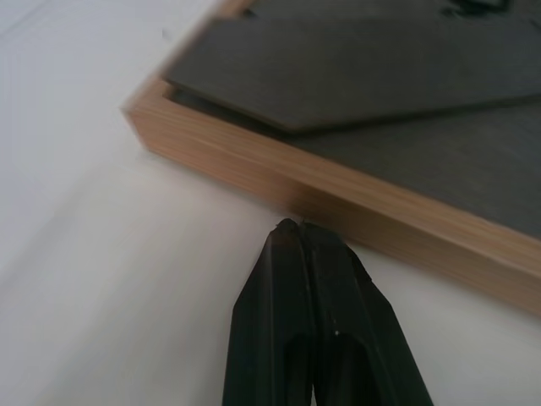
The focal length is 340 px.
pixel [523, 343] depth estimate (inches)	3.3
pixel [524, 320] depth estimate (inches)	3.4
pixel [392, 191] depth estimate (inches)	3.1
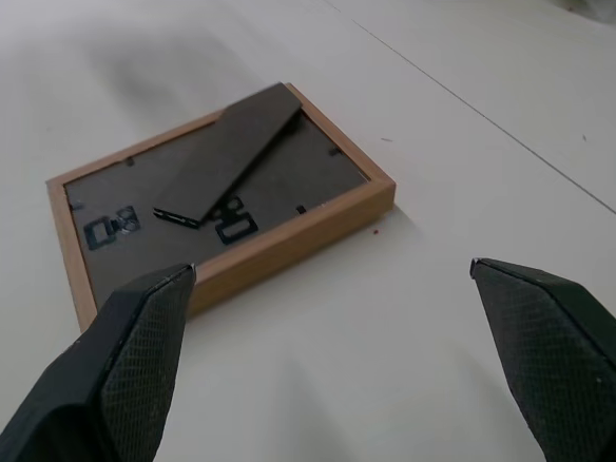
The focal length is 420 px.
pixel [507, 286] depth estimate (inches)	3.5
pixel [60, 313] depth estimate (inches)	7.8
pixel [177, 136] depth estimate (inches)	9.8
